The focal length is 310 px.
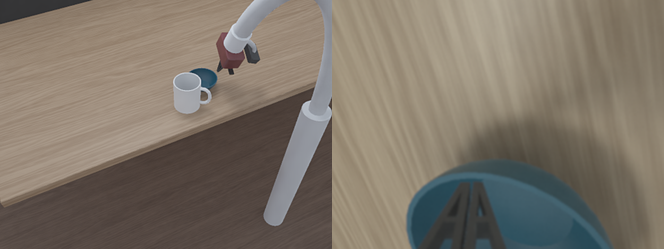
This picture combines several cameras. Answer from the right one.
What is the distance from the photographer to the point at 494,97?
0.524 feet

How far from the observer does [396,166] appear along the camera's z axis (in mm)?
214

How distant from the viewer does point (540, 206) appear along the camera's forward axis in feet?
0.596

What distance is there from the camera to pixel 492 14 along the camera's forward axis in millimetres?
136

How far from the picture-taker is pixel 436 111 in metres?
0.177

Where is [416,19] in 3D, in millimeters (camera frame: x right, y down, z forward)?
(-41, -52, 151)

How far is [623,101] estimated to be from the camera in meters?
0.138

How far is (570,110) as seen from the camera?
0.149 meters

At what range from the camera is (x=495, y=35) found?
0.141m

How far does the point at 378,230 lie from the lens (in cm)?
26.0
